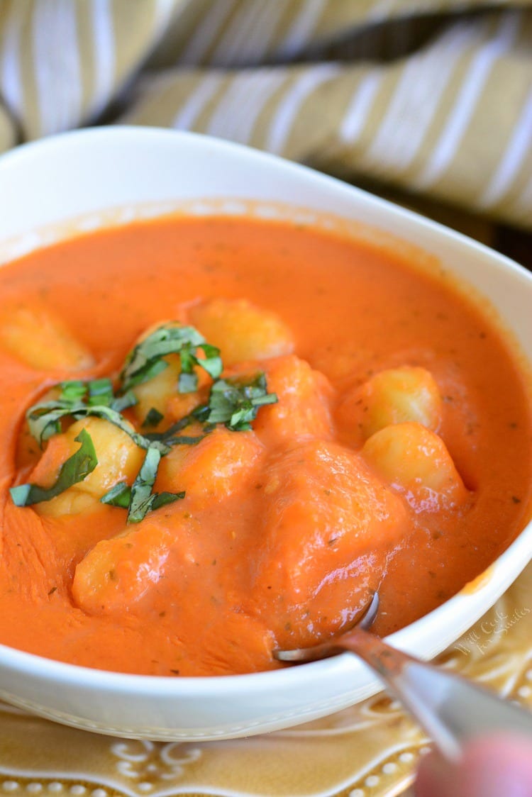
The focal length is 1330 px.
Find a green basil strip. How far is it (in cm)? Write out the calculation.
Location: (57, 411)
Endpoints: (26, 415), (168, 448)
Apparent size = sqrt((168 - 26)^2 + (448 - 415)^2) = 146 px
Actual size: about 3.5 cm
Depth = focal length * actual size / apparent size = 1330 * 3.5 / 146 = 31.9 cm
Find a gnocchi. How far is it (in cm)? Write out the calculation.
Location: (242, 330)
Endpoints: (190, 313), (293, 347)
Apparent size = sqrt((293 - 190)^2 + (347 - 313)^2) = 108 px
Actual size: about 2.9 cm
Depth = focal length * actual size / apparent size = 1330 * 2.9 / 108 = 35.7 cm
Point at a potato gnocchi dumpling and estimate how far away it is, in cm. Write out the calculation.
Location: (320, 529)
Endpoints: (282, 625), (351, 451)
Apparent size = sqrt((351 - 282)^2 + (625 - 451)^2) = 187 px
Actual size: about 4.1 cm
Depth = focal length * actual size / apparent size = 1330 * 4.1 / 187 = 29.2 cm
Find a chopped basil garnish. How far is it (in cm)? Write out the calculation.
Location: (156, 444)
Endpoints: (13, 488), (262, 373)
Apparent size = sqrt((262 - 13)^2 + (488 - 373)^2) = 274 px
Actual size: about 6.7 cm
Depth = focal length * actual size / apparent size = 1330 * 6.7 / 274 = 32.5 cm
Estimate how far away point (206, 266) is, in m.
0.391
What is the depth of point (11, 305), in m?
0.379
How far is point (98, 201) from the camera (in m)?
0.407
